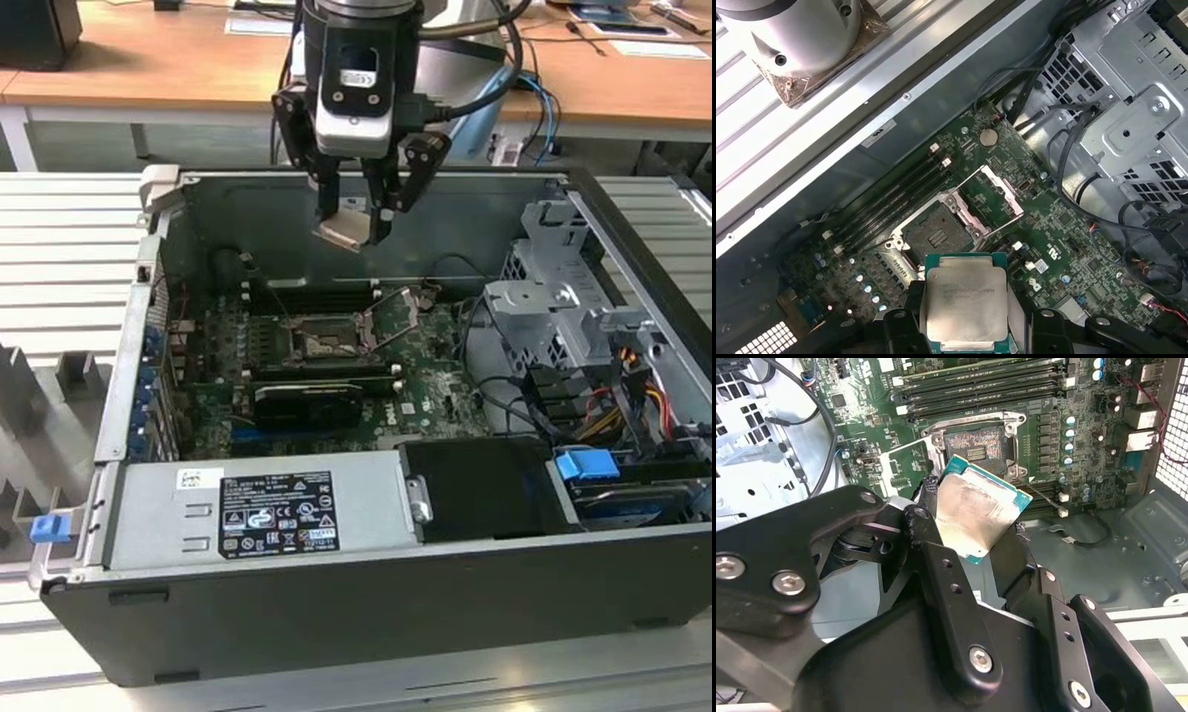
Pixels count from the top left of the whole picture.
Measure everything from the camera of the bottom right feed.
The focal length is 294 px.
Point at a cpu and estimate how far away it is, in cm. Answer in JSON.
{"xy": [976, 512], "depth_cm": 14.5}
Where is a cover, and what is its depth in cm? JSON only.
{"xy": [900, 457], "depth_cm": 30.5}
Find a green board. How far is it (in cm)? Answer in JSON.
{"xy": [1071, 401], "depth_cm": 27.0}
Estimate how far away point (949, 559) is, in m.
0.090
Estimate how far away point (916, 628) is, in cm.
7.0
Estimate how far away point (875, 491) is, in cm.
32.9
